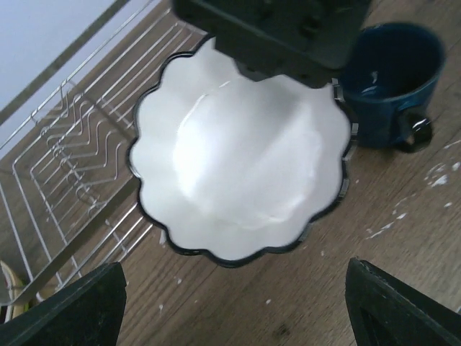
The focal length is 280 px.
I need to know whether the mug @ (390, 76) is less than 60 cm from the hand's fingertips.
Yes
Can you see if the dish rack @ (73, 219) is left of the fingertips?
Yes
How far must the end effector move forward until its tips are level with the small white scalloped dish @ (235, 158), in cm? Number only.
11.8
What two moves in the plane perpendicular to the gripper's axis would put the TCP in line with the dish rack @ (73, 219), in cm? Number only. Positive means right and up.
[-24.0, -16.3]
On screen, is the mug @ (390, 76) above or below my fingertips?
Above
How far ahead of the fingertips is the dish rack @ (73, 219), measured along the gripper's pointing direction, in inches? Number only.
11.0
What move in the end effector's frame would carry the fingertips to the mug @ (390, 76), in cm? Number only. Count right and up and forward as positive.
[16.4, 4.3, 24.0]
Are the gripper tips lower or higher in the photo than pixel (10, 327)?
Higher
